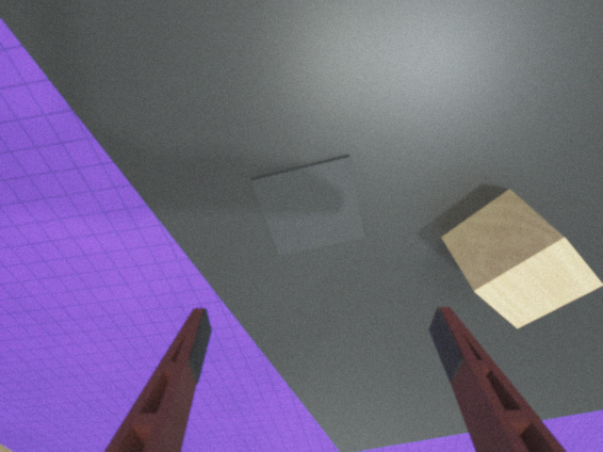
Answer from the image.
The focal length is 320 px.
[INFO] estimated depth of the surface at x=298, y=164: 175 millimetres
[INFO] range to the surface at x=502, y=362: 287 millimetres
[INFO] the cube at x=518, y=260 camera distance: 158 millimetres
[INFO] camera range gap the surface at x=577, y=206 over the surface at x=527, y=221: 27 millimetres
